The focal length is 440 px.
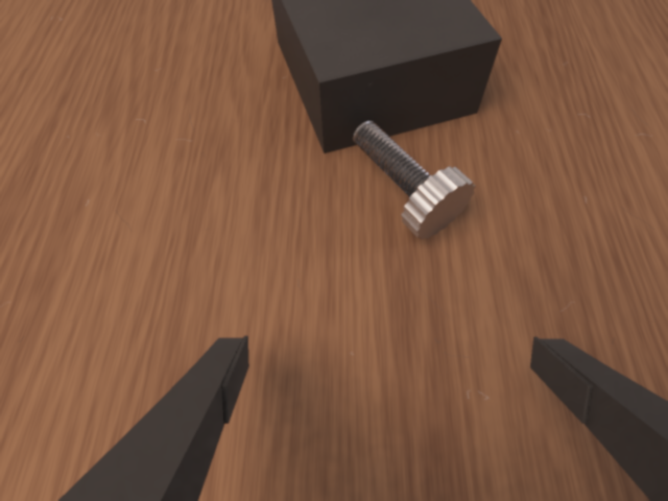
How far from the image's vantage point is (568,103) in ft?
0.701

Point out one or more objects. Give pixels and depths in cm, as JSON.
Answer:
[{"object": "bolt", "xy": [430, 196], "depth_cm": 15.6}, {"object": "box", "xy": [384, 63], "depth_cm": 17.0}]

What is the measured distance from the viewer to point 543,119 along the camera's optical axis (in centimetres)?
20.9

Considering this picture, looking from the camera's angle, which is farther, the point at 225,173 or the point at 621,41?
the point at 621,41

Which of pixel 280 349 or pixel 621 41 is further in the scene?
pixel 621 41

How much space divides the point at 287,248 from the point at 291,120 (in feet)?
0.234

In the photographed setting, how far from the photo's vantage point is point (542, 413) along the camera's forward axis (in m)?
0.144

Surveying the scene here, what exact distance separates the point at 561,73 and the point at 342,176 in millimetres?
129

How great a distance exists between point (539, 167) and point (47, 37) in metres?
0.273

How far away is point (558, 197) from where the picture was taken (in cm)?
18.7

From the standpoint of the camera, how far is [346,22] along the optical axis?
0.183 metres

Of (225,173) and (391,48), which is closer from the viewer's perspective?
(391,48)

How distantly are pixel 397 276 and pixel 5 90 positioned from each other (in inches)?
8.81

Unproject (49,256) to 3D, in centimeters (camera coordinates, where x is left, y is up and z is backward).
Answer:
(11.5, -0.2, -17.9)

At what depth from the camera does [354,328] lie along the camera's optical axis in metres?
0.160

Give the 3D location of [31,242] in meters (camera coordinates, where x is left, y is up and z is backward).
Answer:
(0.125, 0.003, -0.182)

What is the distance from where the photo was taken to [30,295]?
6.71 inches

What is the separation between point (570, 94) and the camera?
0.217 meters
